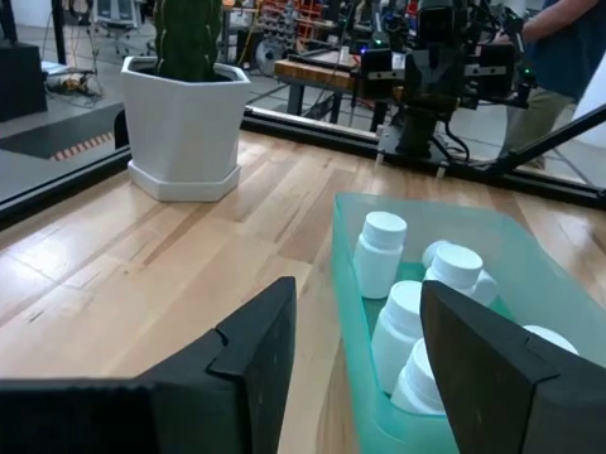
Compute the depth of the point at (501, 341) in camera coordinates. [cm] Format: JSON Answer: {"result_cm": 7.0}
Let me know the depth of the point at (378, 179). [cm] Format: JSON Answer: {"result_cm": 64.7}
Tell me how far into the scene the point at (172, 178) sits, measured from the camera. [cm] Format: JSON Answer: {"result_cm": 46.8}
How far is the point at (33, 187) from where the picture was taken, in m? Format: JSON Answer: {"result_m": 0.447}
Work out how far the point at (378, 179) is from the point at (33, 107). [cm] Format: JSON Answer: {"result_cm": 352.7}
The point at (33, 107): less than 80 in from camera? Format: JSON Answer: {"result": false}
